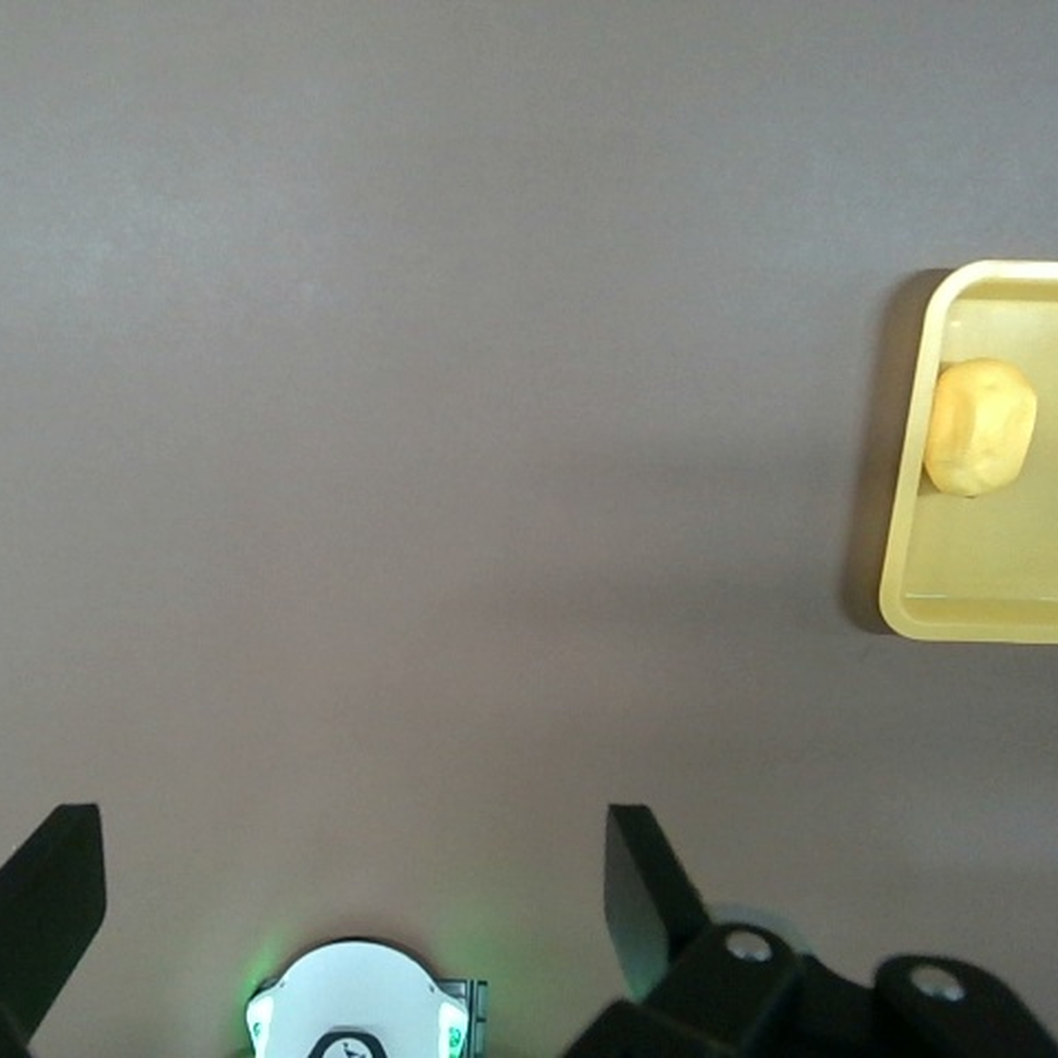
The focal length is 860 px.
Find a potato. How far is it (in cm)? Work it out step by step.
Position in the image: (984, 397)
Endpoints: (969, 497), (992, 360)
Size in pixels = sqrt((992 - 969)^2 + (497 - 360)^2) = 139 px
Actual size: about 8.9 cm
Depth = focal length * actual size / size in pixels = 860 * 8.9 / 139 = 55.1 cm
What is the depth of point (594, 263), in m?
0.557
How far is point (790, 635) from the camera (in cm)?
61.3
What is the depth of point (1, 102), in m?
0.543
